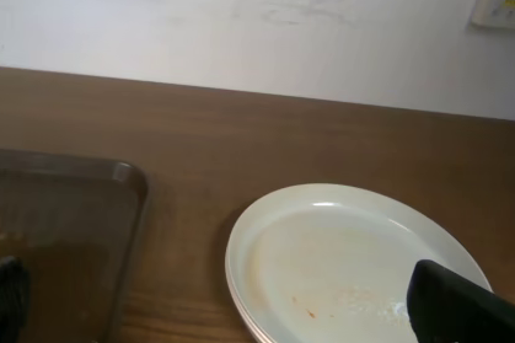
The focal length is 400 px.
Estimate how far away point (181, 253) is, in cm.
32.3
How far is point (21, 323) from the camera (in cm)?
9.3
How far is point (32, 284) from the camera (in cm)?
28.2
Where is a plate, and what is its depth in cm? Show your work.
Location: (331, 242)
Opposite edges: (226, 269), (479, 269)
Apparent size = 479 - 226 = 253 px
Real size ~ 19.0 cm
Distance from the camera = focal length * real size / apparent size = 400 * 19.0 / 253 = 30.0 cm
